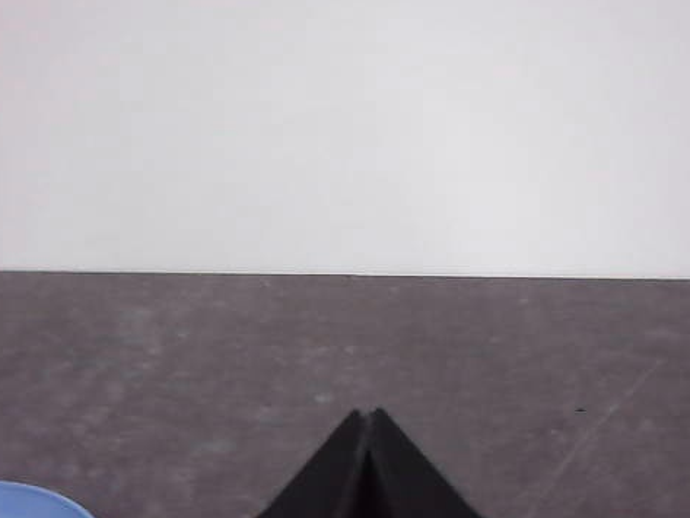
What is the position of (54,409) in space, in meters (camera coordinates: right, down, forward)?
(-0.213, 0.111, 0.490)

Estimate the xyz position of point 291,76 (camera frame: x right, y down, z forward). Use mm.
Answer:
(-57, -193, 702)

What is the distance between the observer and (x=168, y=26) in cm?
69.3

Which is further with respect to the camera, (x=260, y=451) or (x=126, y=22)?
(x=126, y=22)

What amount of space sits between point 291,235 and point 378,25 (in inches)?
9.71

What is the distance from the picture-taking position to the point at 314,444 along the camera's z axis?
0.44m

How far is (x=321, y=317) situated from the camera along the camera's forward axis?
655 mm

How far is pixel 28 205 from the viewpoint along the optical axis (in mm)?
765

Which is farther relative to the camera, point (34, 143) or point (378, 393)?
point (34, 143)

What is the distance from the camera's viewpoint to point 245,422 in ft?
1.54

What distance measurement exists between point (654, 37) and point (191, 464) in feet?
1.97

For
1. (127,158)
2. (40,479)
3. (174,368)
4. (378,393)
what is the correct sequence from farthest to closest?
(127,158)
(174,368)
(378,393)
(40,479)

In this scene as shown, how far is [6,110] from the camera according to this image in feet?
2.40

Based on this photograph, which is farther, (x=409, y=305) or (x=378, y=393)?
(x=409, y=305)

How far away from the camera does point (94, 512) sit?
1.249 ft

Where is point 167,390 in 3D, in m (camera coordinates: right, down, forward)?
(-0.139, 0.103, 0.516)

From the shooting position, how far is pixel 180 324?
2.090ft

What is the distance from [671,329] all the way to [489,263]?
0.21 m

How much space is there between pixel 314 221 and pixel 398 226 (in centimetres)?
9.7

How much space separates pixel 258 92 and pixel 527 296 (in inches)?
14.27

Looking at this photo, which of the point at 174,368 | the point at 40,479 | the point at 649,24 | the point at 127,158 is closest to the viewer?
the point at 40,479

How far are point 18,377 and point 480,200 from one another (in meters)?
0.49

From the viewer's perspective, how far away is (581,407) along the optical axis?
48.7 centimetres
